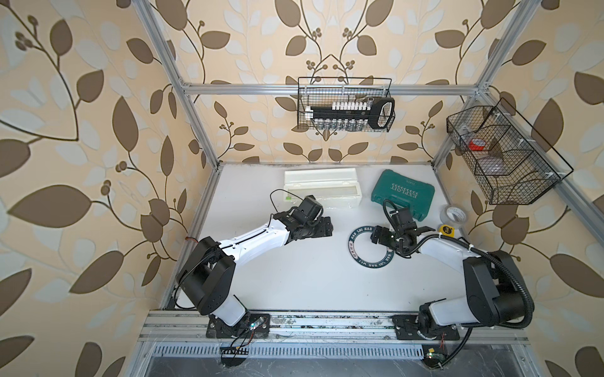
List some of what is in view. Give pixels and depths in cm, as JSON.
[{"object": "clear tape roll", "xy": [451, 215], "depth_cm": 103.0}]
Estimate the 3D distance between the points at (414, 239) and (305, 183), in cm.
53.3
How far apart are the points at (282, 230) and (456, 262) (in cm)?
40.9
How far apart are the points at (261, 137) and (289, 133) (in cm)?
14.3
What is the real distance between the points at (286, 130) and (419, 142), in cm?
66.8
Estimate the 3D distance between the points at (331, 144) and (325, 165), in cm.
12.6
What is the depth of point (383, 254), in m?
0.907
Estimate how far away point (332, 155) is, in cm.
123.0
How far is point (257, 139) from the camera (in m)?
1.155
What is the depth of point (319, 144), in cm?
117.1
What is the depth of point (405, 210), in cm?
74.5
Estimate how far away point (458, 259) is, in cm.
50.9
